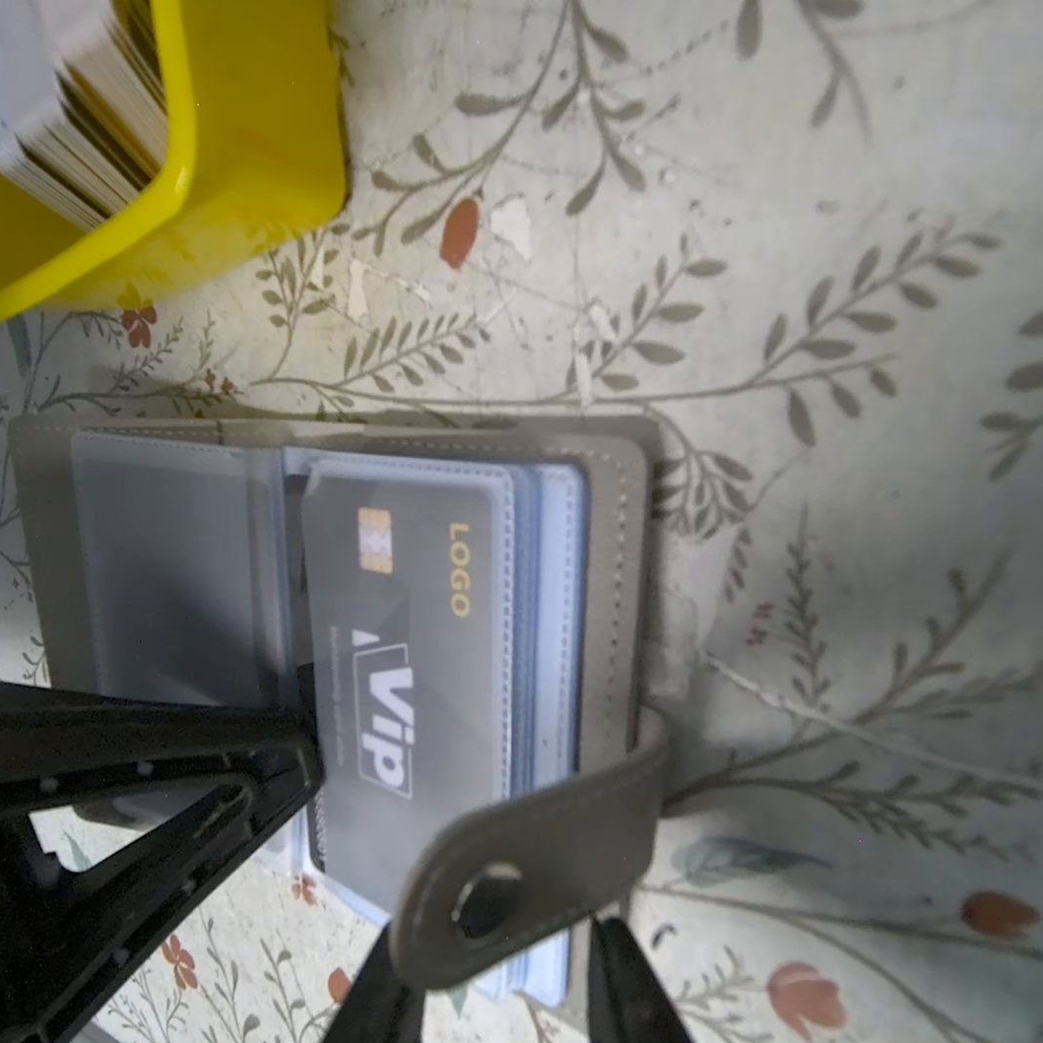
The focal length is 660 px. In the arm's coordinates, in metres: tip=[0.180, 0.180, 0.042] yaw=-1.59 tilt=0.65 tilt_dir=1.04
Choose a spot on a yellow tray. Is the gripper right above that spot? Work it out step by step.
Yellow tray: at (248, 186)
Where the gripper would land: (600, 843)
Error right in the picture ≈ -0.050 m
Error up in the picture ≈ 0.106 m
Picture right, in the arm's axes = (cos(yaw), sin(yaw)) = (cos(-1.59), sin(-1.59)) = (-0.019, -1.000)
Picture up, in the arm's axes = (-sin(yaw), cos(yaw)) = (1.000, -0.019)
Move = error right × picture right + error up × picture up = -0.050 × (-0.019, -1.000) + 0.106 × (1.000, -0.019) = (0.107, 0.048) m
New position = tip + move = (0.180, 0.180) + (0.107, 0.048) = (0.287, 0.228) m
Distance to move = √(0.107² + 0.048²) = 0.117 m
Lined up (within 0.02 m)? 0.117 ≥ 0.02, so no
